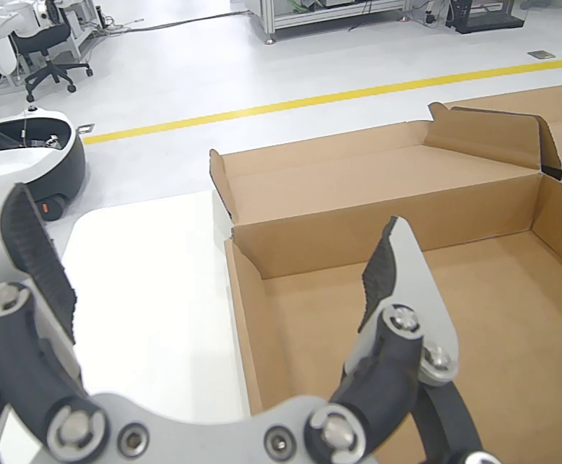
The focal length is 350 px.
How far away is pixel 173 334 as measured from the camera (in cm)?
33.6

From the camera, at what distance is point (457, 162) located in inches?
17.34

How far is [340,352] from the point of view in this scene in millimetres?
311

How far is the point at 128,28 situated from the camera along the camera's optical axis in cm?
341.5

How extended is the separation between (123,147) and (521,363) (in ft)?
6.248

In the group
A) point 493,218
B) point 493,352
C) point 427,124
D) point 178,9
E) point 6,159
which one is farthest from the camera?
point 178,9

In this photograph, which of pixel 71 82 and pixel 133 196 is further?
pixel 71 82

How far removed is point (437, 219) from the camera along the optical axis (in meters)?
0.372

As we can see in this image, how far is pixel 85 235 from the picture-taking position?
1.372 feet

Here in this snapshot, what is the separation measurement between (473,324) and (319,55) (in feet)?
8.210

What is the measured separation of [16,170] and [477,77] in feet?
7.943

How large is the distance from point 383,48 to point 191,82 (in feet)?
4.432

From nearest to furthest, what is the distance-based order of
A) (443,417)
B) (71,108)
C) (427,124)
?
(443,417) < (427,124) < (71,108)

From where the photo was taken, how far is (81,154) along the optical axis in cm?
146.6

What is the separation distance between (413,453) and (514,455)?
0.220 feet

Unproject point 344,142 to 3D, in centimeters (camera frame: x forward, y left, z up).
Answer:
(57.4, -10.1, 14.4)

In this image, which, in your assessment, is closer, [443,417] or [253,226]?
[443,417]

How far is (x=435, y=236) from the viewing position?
382 mm

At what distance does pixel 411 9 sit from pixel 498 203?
3.274 m

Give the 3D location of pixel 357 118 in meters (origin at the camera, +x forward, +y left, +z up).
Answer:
(1.864, -0.393, 0.587)

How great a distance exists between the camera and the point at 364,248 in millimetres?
371

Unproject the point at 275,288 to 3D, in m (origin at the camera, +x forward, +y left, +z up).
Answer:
(0.356, 0.006, -0.055)

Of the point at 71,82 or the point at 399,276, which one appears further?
the point at 71,82
